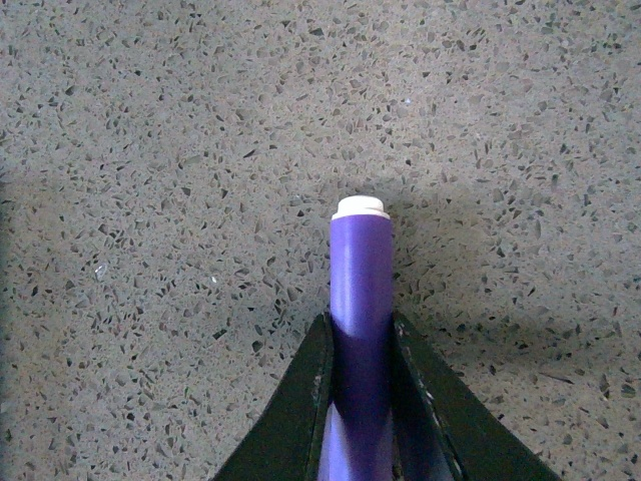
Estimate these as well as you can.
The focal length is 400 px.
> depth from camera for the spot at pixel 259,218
The depth is 11.3 cm.
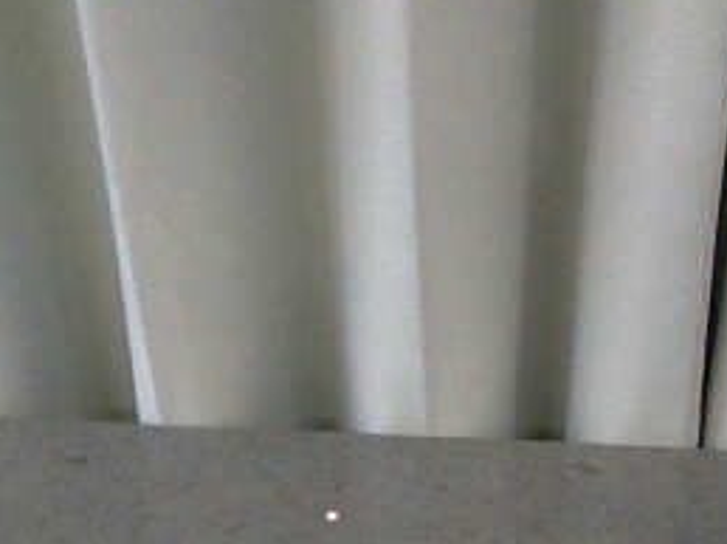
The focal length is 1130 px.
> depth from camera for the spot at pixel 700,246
The depth is 58.9 cm.
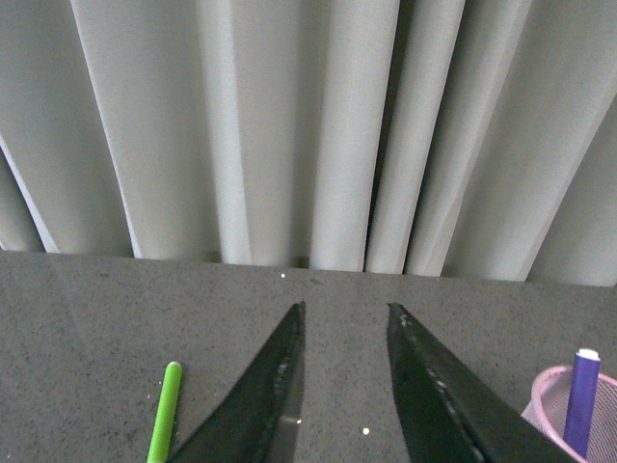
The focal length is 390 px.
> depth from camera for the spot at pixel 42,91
The depth is 43.1 cm.
